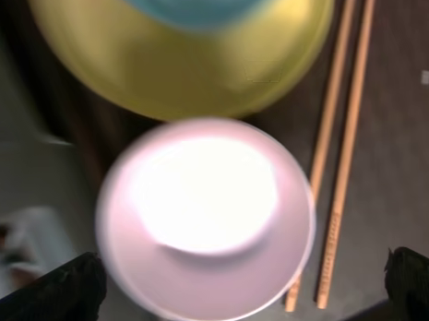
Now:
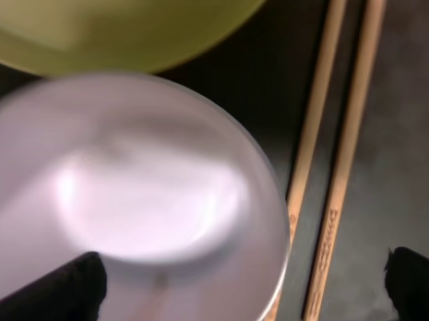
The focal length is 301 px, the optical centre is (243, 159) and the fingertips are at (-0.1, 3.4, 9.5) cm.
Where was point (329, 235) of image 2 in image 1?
[333, 232]
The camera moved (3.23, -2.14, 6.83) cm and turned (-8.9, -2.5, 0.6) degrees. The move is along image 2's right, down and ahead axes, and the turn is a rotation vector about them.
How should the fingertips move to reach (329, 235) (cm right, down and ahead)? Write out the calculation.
In image 1: (333, 232)
Lens distortion: small
Without the rotation = (333, 232) rotated by (8.9, 2.5, -0.6) degrees = (346, 184)
Parallax in y = 184 − 235 = -51 px
Pixels from centre = 184 − 159 = 25 px
Depth = (focal length × move down − pixels from centre × move ahead) / parallax = (301 × (-2.14) − 25 × 6.83) / (-51) = (-644.14 − 170.75) / (-51) = -814.89 / (-51) = 16.0 cm
Right of the camera = (x − centre x) × depth / focal length = (329 − 243) × 16.0 / 301 = 4.6 cm
Down from the camera = (y − centre y) × depth / focal length = (235 − 159) × 16.0 / 301 = 4.0 cm
From the fingertips = (right, down, depth) − fingertips = (4.6, 4.0, 16.0) − (-0.1, 3.4, 9.5) = (4.7, 0.6, 6.5) cm
Between the fingers? no
